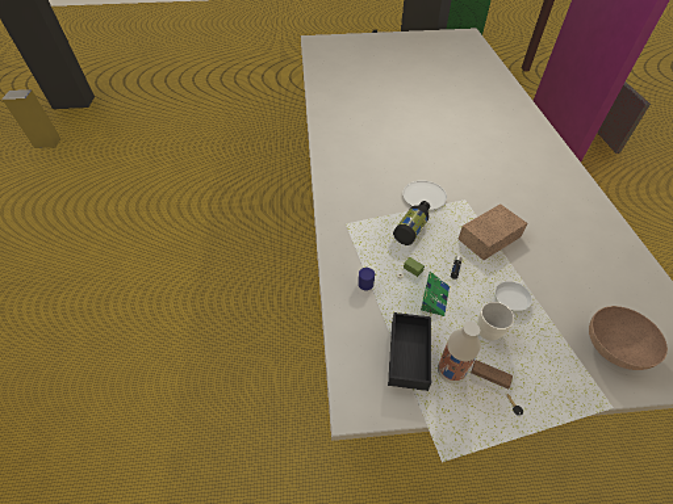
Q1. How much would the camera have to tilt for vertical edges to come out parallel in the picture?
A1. ~49 deg

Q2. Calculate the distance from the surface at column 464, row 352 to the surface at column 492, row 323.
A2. ~22.1 centimetres

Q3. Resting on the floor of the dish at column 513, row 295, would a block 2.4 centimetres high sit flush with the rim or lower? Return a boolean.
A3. false

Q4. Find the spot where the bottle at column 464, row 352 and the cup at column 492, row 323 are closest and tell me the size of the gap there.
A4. ~7.5 centimetres

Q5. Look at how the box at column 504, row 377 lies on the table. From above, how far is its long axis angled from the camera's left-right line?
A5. ~27 deg

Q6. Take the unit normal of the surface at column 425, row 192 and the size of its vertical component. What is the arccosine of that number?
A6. ~1 deg

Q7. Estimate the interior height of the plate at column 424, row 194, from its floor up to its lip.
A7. ~0.7 centimetres

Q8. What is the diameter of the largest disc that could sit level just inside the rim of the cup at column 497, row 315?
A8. ~6.5 centimetres

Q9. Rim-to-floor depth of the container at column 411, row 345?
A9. ~3.4 centimetres

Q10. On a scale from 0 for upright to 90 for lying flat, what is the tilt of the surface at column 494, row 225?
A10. ~90 deg

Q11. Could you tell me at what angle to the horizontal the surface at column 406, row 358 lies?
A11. ~0 deg

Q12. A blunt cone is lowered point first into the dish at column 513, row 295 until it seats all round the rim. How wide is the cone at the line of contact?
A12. ~8.3 centimetres

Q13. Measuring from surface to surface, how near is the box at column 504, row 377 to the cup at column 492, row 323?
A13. ~6.1 centimetres

